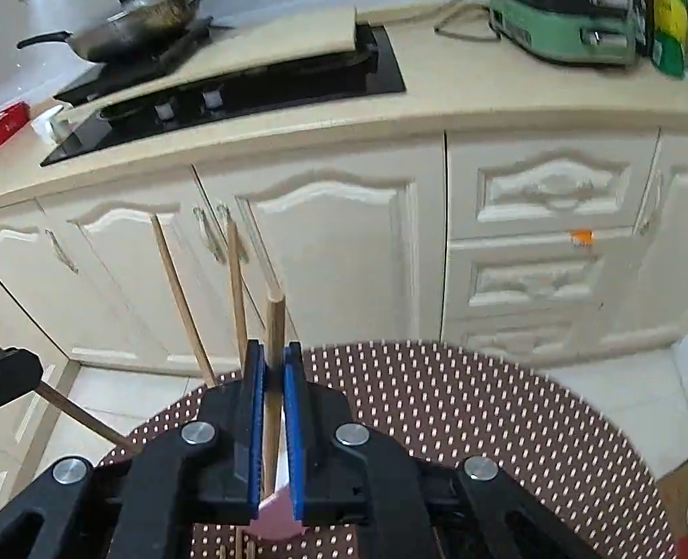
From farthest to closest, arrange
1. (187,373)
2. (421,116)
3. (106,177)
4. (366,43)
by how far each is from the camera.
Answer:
(187,373) > (366,43) > (106,177) > (421,116)

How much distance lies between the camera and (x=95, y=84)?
2.077ft

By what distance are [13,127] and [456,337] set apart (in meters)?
1.511

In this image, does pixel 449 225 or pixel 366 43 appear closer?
pixel 449 225

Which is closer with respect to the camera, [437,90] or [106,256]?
[437,90]

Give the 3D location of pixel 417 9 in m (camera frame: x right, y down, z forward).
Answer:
(0.213, -0.662, 0.865)

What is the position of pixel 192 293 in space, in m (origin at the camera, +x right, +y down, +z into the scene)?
(-0.331, 0.033, 0.867)

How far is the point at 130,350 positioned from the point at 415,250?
87.3cm

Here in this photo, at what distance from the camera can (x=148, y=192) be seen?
0.660m

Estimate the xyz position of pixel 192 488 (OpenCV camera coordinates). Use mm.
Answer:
(-26, 39, 64)

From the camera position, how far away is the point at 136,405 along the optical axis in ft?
3.760

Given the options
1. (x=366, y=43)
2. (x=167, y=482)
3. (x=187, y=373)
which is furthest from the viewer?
(x=187, y=373)

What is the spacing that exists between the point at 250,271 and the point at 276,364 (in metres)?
0.710

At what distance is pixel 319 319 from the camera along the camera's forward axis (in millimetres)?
905

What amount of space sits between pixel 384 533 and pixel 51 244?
989 mm

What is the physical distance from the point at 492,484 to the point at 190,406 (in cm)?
36.2

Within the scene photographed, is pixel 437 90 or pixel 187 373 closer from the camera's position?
pixel 437 90

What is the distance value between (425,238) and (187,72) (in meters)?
0.513

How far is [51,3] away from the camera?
0.801 meters

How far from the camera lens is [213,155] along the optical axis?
596mm

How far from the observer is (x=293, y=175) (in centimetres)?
62.9

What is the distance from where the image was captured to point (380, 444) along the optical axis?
0.078m

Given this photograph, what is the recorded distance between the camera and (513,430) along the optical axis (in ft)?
1.037
